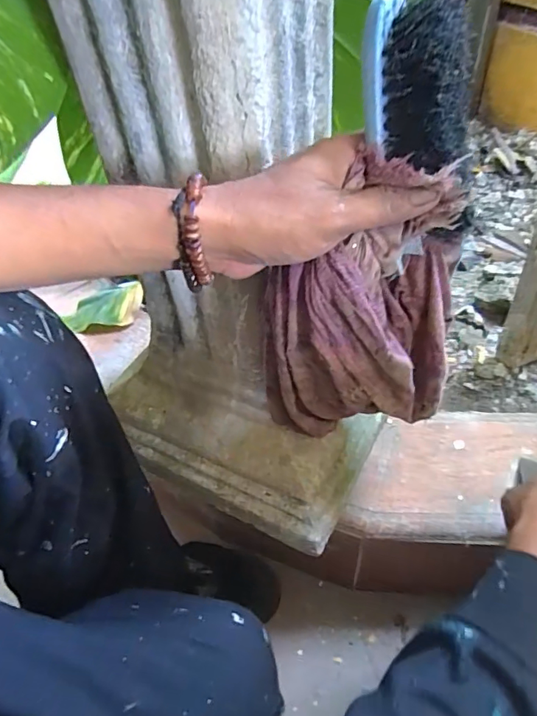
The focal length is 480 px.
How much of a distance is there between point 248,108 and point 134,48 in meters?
0.082

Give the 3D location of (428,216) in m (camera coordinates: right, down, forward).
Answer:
(0.095, -0.083, 0.281)

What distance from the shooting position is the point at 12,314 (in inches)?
11.95

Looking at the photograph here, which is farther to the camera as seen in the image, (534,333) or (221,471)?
(534,333)

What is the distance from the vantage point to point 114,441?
15.58 inches

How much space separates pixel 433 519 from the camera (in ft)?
1.615

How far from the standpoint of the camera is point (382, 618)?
60.4 cm

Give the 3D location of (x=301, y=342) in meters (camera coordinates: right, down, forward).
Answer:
(0.024, -0.011, 0.351)

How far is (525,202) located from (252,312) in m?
0.884

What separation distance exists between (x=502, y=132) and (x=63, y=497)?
131.5 centimetres

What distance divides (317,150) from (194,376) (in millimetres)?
287

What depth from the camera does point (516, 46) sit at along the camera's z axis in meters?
1.133

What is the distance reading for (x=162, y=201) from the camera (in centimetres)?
27.2

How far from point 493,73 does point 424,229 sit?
1.227m

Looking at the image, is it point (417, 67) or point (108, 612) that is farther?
point (108, 612)

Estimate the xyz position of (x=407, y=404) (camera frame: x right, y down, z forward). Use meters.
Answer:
(0.117, 0.040, 0.400)

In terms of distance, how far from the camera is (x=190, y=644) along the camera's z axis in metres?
0.371

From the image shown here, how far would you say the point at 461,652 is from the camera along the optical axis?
0.831 ft

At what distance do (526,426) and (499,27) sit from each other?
1084 millimetres

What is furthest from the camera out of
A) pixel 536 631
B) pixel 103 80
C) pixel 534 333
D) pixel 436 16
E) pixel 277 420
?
pixel 534 333

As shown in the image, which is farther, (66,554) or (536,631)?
(66,554)

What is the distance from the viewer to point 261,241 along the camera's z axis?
267 mm

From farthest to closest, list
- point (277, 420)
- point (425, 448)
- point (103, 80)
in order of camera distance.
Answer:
point (425, 448)
point (277, 420)
point (103, 80)
